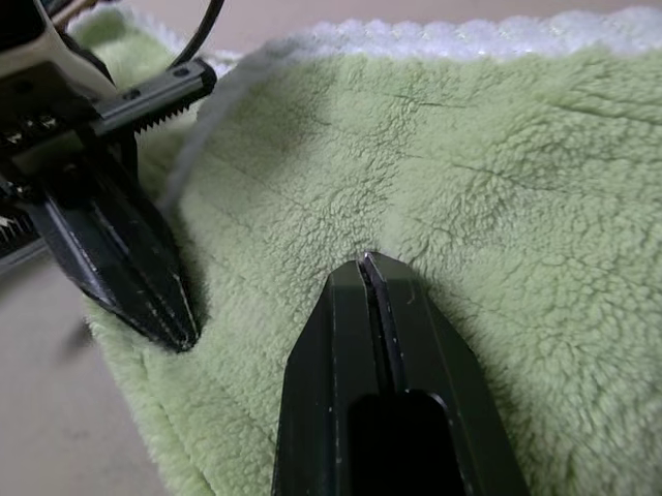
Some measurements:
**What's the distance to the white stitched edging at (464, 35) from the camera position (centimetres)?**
Roughly 10.7 cm

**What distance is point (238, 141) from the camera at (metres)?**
Roughly 0.129 m

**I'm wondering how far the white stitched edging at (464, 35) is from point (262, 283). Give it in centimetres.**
Roughly 8.4 cm

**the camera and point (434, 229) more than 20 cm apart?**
Nope

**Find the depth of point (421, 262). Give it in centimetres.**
Roughly 9.0 cm

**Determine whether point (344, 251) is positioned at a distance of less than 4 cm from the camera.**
Nope

